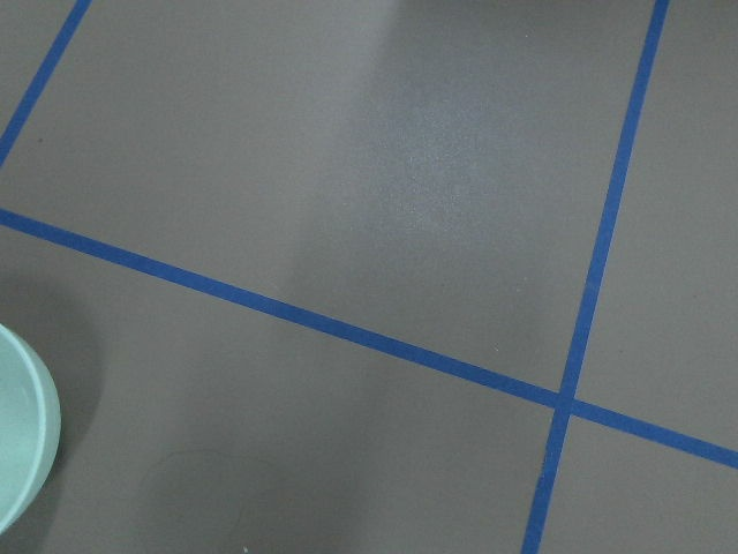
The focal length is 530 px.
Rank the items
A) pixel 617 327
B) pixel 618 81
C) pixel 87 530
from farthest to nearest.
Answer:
pixel 618 81, pixel 617 327, pixel 87 530

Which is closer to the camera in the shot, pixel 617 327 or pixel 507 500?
pixel 507 500

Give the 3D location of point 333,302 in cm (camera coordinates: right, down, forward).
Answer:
(-2.3, 1.8, 34.1)

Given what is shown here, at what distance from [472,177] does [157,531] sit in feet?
0.969

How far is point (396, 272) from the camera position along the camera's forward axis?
1.139 ft

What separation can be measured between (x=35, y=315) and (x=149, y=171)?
0.378 feet

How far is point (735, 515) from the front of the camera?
1.066ft

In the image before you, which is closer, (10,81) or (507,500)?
(507,500)

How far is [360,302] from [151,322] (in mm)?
132

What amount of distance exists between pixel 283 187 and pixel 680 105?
290 millimetres

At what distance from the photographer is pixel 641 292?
13.83 inches

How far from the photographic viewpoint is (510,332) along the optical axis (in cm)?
34.2

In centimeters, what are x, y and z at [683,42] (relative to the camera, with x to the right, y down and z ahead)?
(23.3, -17.3, 39.3)

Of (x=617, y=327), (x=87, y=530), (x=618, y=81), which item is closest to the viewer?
(x=87, y=530)

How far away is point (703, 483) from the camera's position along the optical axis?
328 mm

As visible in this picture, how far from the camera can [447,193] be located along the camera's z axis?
360 mm

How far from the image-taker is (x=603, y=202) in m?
0.363

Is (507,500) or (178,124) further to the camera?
(178,124)

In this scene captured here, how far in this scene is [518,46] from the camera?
38.6 cm

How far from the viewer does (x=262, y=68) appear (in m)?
0.374

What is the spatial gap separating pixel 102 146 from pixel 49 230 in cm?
6.5

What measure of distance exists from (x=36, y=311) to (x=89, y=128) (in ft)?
0.413

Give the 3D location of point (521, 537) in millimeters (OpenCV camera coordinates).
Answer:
(91, 156, 317)
